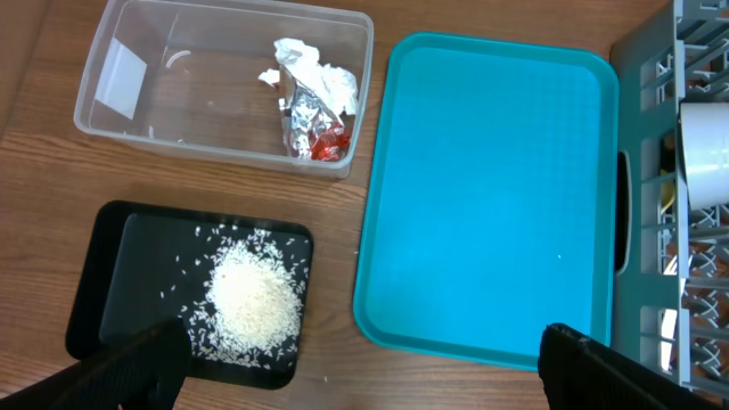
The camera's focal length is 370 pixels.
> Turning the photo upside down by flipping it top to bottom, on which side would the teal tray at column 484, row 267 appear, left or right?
right
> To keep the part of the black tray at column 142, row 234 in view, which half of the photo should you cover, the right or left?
right
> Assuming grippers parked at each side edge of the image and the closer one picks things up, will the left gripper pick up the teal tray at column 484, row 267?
no
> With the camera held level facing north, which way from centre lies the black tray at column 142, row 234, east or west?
west
